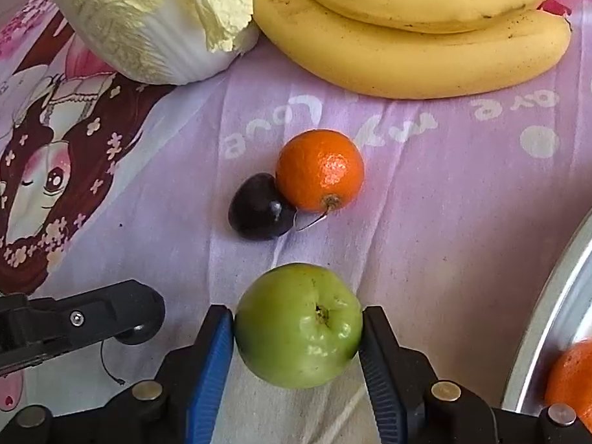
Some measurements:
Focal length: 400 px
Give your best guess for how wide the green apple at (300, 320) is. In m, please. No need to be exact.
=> Looks like 0.04 m.
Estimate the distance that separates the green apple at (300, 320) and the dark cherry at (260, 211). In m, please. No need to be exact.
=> It's about 0.07 m.
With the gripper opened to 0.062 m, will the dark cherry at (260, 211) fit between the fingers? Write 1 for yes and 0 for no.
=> 1
